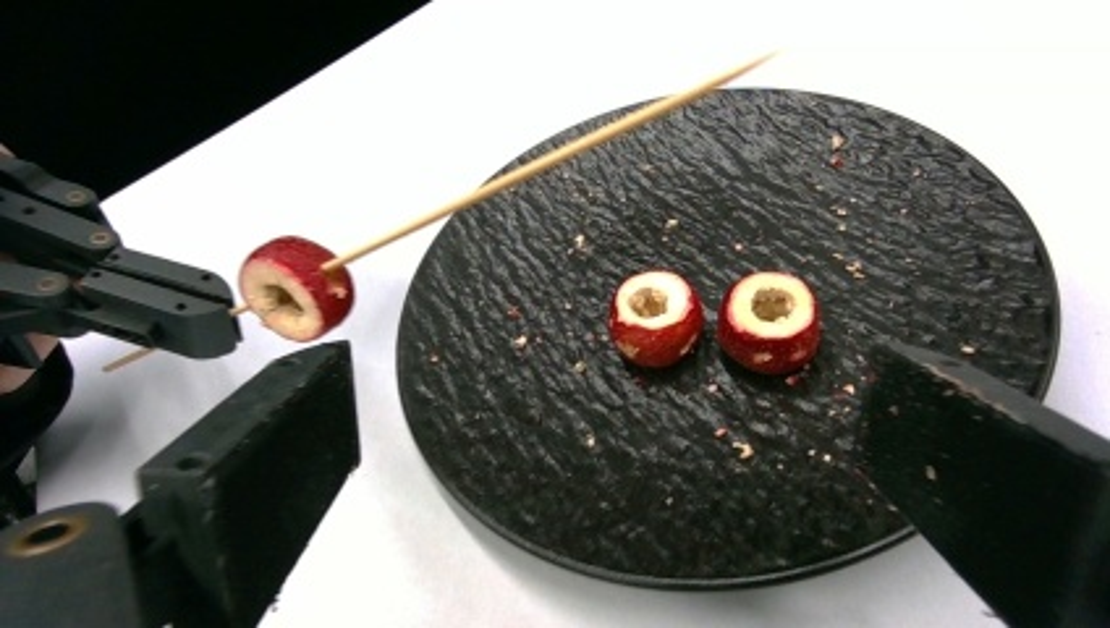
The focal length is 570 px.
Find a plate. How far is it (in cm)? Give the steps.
Pixel: (551, 433)
Edge pixels: (444, 483), (1024, 215)
Apparent size = √((1024 - 444)² + (483 - 215)²) = 639 px
Actual size ≈ 19.2 cm
Depth = focal length · actual size / apparent size = 570 · 19.2 / 639 = 17.1 cm
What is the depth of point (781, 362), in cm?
16.6
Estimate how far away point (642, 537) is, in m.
0.146
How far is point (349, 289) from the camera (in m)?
0.159
